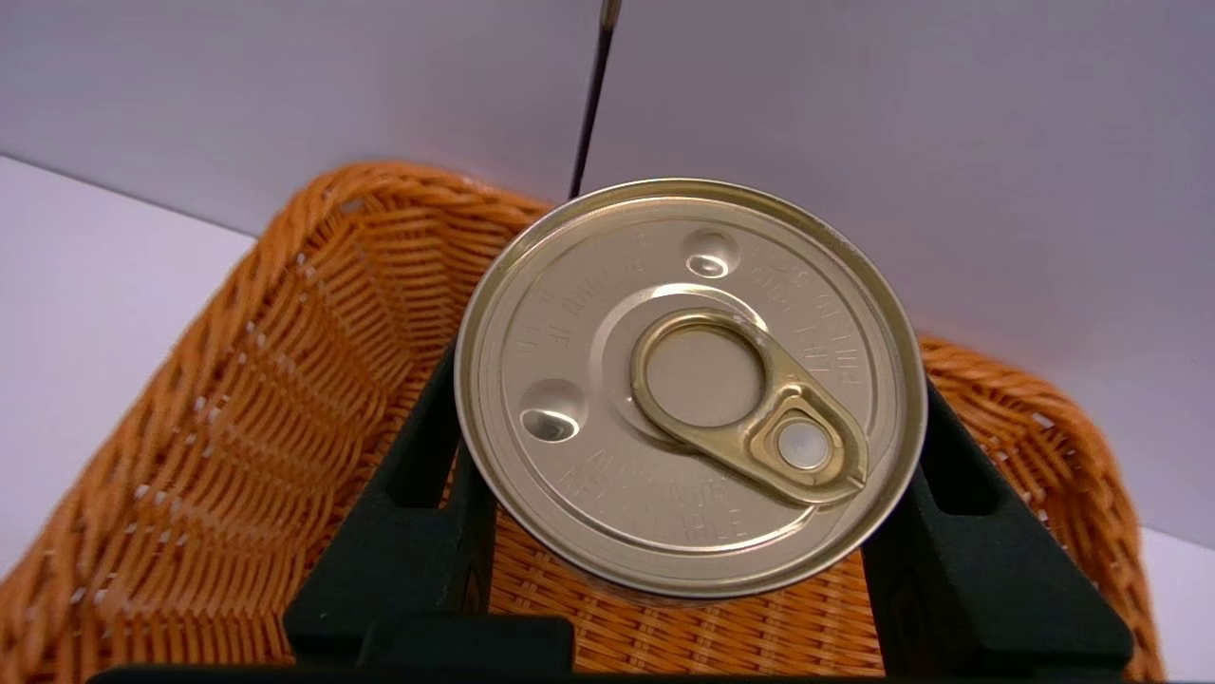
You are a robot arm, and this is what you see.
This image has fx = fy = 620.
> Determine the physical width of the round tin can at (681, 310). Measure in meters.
0.067 meters.
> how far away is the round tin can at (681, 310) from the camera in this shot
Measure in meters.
0.090 meters.
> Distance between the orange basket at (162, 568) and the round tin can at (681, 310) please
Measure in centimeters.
16.4 centimeters.
